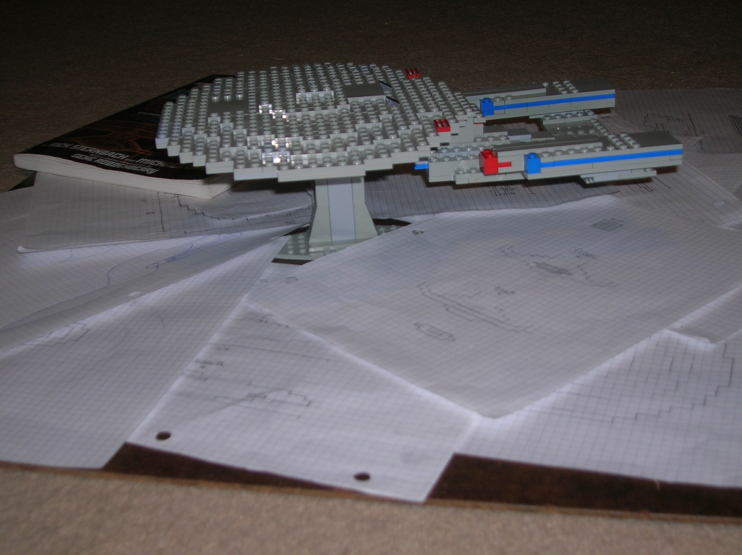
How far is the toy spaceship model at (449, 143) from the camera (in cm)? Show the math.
Edge pixels: (156, 140), (680, 163)
Actual size ≈ 35.3 cm
Size in pixels = √((680 - 156)² + (163 - 140)²) = 525 px
Focal length ≈ 1070 px
Depth = focal length · actual size / size in pixels = 1070 · 35.3 / 525 = 71.9 cm
